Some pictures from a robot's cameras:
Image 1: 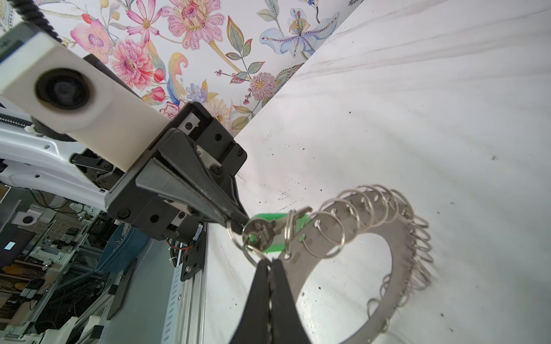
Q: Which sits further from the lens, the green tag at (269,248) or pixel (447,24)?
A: Pixel (447,24).
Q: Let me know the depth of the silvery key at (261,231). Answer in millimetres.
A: 109 millimetres.
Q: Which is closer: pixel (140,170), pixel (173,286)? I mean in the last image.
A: Pixel (140,170).
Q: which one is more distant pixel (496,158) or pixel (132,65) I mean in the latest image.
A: Pixel (132,65).
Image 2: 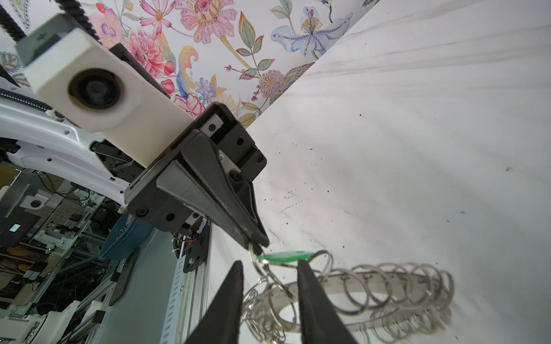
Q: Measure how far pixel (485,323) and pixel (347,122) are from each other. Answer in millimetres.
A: 271 millimetres.
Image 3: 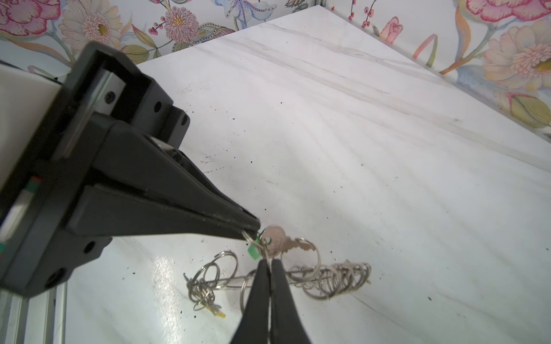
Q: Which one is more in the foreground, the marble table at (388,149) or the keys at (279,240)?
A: The keys.
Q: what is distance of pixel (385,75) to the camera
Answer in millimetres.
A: 415 millimetres.
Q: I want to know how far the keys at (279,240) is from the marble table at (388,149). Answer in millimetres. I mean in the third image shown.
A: 286 millimetres.
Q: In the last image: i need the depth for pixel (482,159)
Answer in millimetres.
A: 297 millimetres.
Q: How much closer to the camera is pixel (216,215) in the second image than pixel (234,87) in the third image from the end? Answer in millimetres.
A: 519 millimetres.
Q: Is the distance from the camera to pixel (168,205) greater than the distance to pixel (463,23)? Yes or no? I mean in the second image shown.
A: No.
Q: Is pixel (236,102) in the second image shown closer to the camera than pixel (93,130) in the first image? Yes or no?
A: No.
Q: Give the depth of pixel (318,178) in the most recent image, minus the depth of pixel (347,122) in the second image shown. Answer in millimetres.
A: -49 millimetres.
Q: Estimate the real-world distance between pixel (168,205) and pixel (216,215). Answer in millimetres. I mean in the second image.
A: 58 millimetres.
